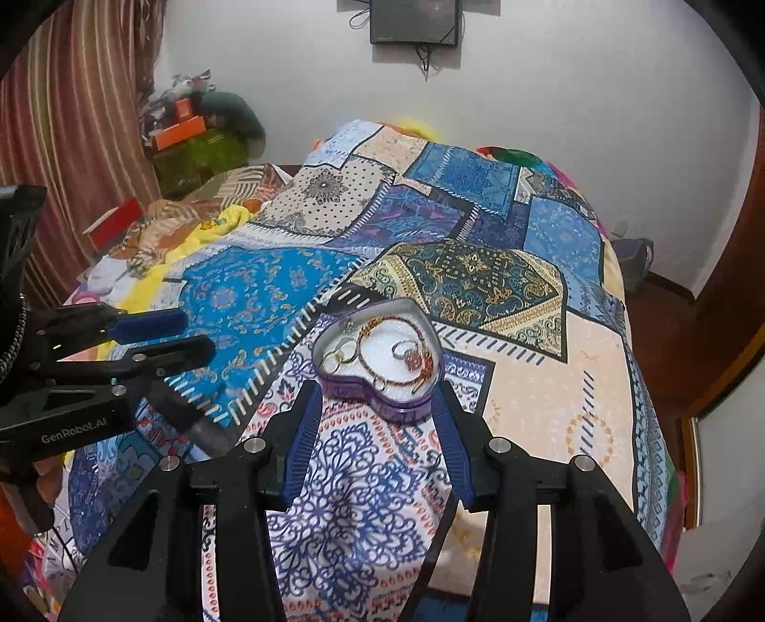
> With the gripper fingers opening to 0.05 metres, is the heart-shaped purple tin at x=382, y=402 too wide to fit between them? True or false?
True
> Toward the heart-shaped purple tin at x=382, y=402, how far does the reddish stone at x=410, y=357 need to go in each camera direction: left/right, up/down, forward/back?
0.022 metres left; 0.028 metres down; 0.024 metres back
